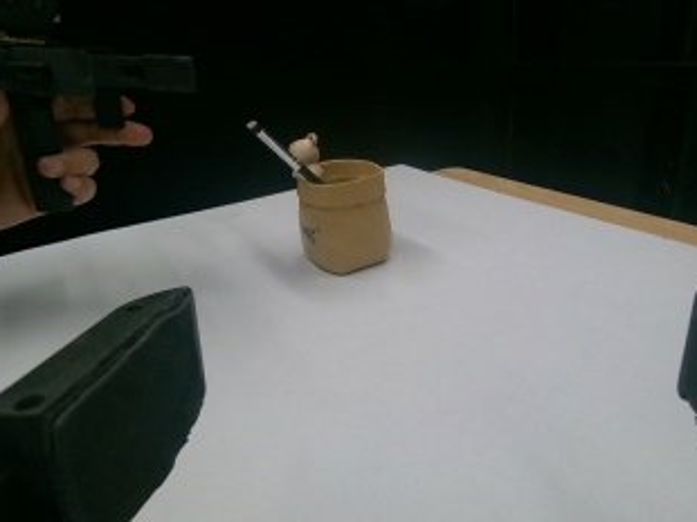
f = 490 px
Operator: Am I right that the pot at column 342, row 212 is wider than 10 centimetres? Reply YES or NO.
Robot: NO
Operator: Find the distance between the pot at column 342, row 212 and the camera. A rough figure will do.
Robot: 38 centimetres
